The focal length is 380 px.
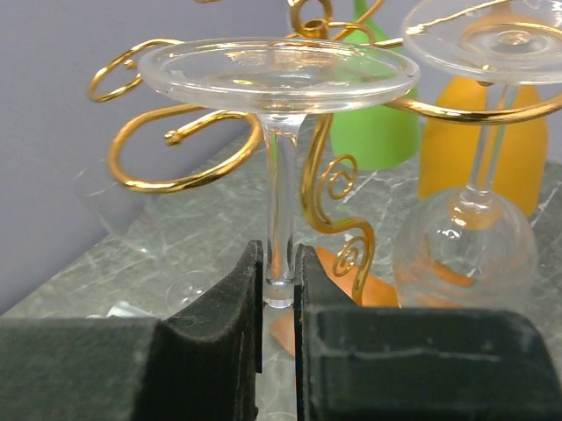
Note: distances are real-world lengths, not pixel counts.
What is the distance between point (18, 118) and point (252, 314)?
543 millimetres

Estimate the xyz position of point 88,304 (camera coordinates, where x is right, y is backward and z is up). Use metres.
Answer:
(-0.263, -0.534, -0.129)

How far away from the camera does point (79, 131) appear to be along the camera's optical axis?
0.56m

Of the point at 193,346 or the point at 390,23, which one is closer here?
the point at 193,346

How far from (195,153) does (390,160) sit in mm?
463

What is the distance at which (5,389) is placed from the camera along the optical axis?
31 mm

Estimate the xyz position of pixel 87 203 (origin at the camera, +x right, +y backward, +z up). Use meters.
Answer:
(-0.175, -0.354, 0.007)

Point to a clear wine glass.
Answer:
(277,79)

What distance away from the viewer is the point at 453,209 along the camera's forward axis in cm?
17.4

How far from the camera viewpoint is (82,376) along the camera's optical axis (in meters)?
0.03

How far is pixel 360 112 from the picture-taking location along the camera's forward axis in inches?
11.57

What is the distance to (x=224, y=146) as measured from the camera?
0.73 meters

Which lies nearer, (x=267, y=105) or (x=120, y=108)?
(x=267, y=105)

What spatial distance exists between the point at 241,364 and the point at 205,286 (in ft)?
1.46

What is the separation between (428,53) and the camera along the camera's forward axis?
0.373ft

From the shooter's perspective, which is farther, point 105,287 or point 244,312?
point 105,287

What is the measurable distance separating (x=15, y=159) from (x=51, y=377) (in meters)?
0.59

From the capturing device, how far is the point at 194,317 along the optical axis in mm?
79
